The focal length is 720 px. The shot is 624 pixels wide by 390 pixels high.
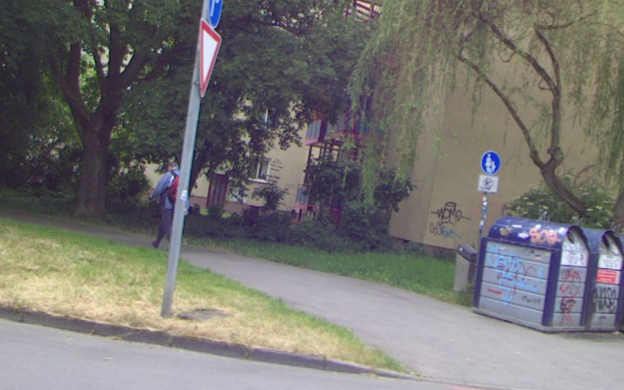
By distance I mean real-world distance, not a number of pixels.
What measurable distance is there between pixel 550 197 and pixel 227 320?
1382 centimetres

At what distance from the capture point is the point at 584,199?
1896 cm

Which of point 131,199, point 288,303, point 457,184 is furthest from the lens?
point 131,199

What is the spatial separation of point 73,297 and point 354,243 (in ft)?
46.4

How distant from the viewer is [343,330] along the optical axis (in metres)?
8.55

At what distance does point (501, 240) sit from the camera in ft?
39.2

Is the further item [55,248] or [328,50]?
[328,50]

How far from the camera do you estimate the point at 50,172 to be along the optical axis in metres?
30.3

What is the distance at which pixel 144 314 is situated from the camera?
7709mm

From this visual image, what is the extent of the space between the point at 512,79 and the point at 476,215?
4.28 m

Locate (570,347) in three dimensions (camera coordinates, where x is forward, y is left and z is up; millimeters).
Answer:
(10209, -3698, -2101)

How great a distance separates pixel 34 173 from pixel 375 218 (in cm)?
1778

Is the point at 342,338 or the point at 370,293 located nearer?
the point at 342,338

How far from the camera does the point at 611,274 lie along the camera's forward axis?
12.1 m

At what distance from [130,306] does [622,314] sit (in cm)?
852

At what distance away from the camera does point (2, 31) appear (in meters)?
17.7

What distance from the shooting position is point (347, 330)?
27.9ft

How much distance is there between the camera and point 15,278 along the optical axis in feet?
30.0

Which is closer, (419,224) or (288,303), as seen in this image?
(288,303)

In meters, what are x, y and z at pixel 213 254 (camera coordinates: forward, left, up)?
(15.90, 2.15, -1.26)

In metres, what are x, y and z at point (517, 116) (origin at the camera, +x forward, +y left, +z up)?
(19.24, -5.49, 2.01)

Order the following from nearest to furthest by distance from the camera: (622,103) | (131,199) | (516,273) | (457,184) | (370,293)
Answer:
(516,273), (370,293), (622,103), (457,184), (131,199)

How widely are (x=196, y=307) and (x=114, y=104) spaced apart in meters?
14.2
